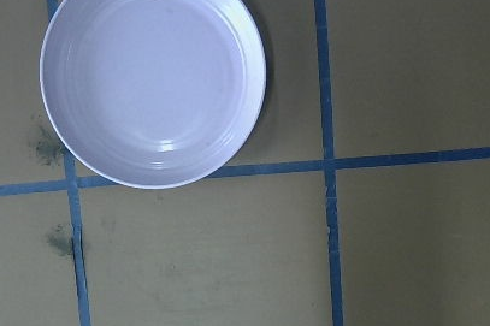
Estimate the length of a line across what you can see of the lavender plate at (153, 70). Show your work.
Physical size: about 19.7 cm
Opposite edges: (40, 72), (265, 72)
Apparent size = 265 - 40 = 225 px
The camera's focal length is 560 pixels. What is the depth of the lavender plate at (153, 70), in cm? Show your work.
Depth = focal length * physical size / apparent size = 560 * 19.7 / 225 = 49.0 cm
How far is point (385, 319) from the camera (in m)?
0.517
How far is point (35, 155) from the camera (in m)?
0.522
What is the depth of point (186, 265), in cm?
52.3
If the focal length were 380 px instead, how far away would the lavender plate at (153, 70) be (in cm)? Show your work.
Depth = focal length * physical size / apparent size = 380 * 19.7 / 225 = 33.3 cm
